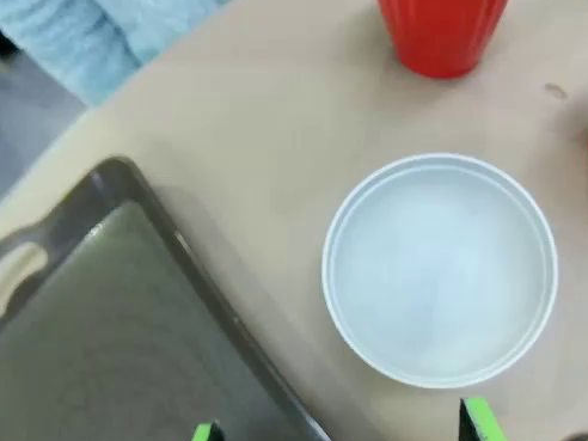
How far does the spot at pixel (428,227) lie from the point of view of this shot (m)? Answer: Approximately 0.233 m
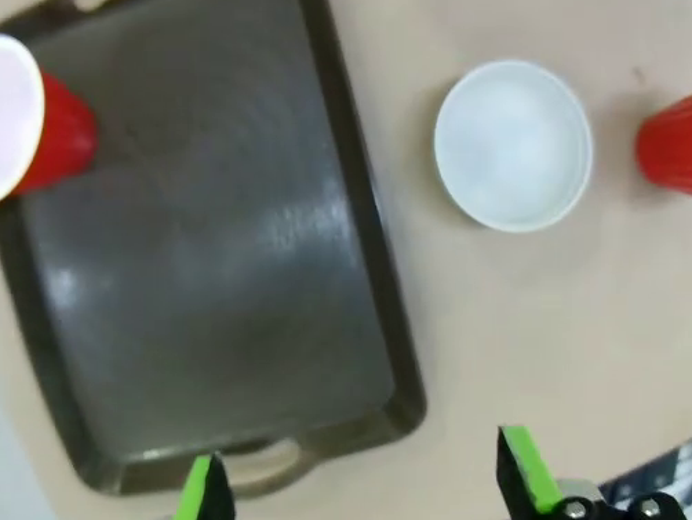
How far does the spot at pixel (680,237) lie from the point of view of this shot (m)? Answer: Approximately 0.392 m
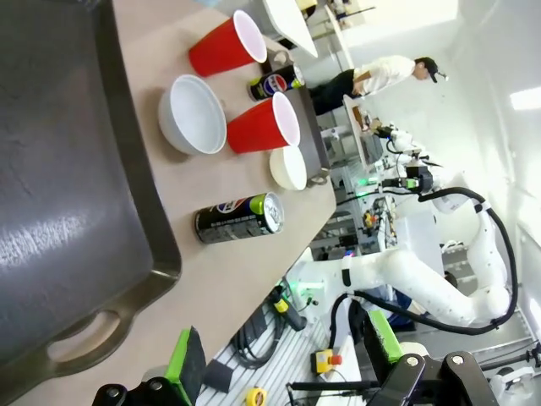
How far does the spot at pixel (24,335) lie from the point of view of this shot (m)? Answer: Approximately 0.190 m
